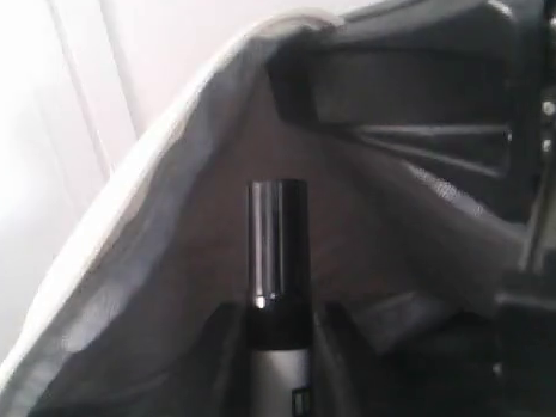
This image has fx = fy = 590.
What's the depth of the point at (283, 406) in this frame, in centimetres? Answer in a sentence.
That's 10.8 centimetres.

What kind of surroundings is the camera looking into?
It's looking into a dark, fabric-lined space with a pale rim, with a white panelled surface behind it.

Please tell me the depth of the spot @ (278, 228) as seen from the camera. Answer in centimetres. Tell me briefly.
Approximately 11.5 centimetres.

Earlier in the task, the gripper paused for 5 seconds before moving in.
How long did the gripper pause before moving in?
It paused for 5 seconds.

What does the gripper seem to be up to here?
Possibly moving a capped item into or out of a fabric bag

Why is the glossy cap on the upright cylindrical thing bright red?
The glossy cap is actually black, not red.

